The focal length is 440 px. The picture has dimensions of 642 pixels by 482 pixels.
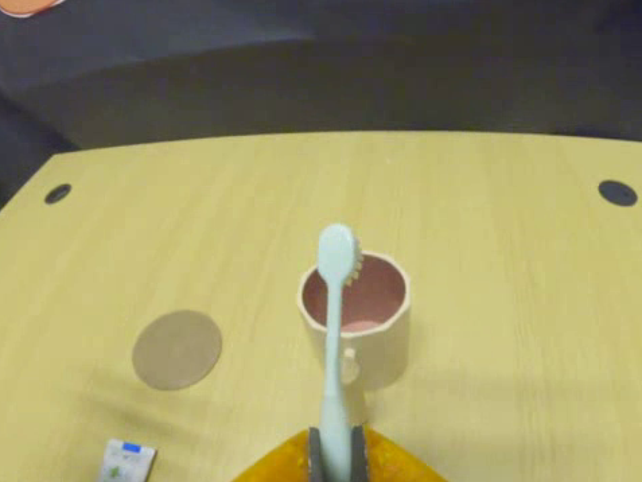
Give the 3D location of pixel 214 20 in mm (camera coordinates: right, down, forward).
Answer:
(-158, -361, 539)

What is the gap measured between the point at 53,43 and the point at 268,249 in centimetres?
61.4

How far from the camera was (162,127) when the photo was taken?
69.4cm

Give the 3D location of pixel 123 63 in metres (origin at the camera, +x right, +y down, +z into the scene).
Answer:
(-0.332, -0.334, 0.611)

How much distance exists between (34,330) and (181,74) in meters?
0.470

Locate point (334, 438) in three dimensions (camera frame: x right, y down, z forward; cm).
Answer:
(0.4, 7.2, 12.7)

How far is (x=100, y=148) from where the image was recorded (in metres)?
0.749

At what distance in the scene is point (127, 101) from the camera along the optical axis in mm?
664

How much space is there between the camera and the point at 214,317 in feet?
1.302

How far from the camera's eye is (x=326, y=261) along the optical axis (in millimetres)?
162

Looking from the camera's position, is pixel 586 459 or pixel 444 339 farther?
pixel 444 339

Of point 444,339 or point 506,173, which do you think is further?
point 506,173

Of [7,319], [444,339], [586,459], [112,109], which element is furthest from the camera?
[112,109]

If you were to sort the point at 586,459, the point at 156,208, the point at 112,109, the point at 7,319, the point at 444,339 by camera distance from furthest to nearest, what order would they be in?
the point at 112,109 > the point at 156,208 > the point at 7,319 > the point at 444,339 > the point at 586,459

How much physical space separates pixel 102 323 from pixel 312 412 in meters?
0.249

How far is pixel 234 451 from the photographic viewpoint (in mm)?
290

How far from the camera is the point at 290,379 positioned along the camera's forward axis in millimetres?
337

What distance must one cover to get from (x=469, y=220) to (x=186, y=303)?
0.315 meters

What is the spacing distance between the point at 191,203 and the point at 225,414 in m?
0.327

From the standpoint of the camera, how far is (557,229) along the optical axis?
421 mm

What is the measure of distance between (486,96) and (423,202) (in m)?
0.219

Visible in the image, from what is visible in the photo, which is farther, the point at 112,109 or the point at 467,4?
the point at 112,109

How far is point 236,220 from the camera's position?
50.7 centimetres
